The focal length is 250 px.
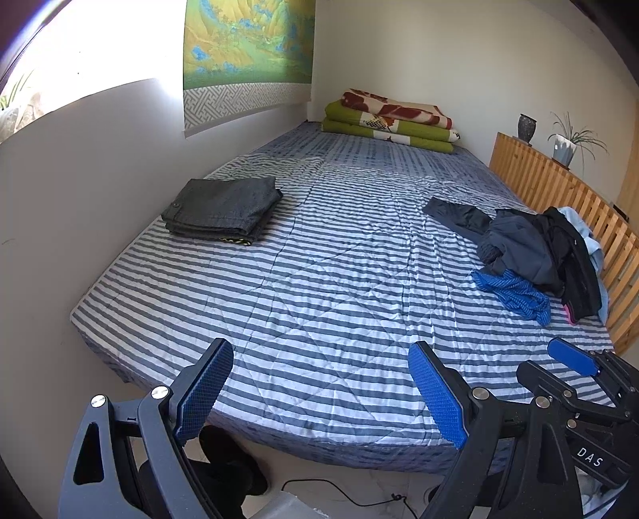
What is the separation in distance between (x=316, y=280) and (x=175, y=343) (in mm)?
293

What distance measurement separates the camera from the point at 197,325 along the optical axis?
39.8 cm

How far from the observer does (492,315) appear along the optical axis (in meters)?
0.42

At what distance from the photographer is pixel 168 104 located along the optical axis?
1.772 feet

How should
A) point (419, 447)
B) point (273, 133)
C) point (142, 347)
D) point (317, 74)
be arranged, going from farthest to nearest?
point (317, 74) > point (273, 133) > point (142, 347) > point (419, 447)

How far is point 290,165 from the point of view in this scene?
40.23 inches

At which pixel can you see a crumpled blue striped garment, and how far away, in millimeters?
(511, 294), 438 millimeters

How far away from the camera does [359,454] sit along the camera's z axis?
1.016ft

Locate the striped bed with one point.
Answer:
[320,280]

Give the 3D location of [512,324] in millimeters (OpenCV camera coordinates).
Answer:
(409, 108, 401)

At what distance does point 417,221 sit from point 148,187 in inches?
32.68

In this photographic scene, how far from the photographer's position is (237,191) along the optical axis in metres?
0.63

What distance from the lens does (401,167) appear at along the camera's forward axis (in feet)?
3.65

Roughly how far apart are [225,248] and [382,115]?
1631mm

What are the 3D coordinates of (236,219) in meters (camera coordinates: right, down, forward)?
(-0.196, -0.128, 0.557)

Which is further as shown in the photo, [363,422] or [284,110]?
[284,110]

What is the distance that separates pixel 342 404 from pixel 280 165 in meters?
0.99

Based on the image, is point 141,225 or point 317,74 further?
point 317,74

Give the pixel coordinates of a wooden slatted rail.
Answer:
(559,188)

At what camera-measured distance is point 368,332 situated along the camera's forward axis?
1.320ft
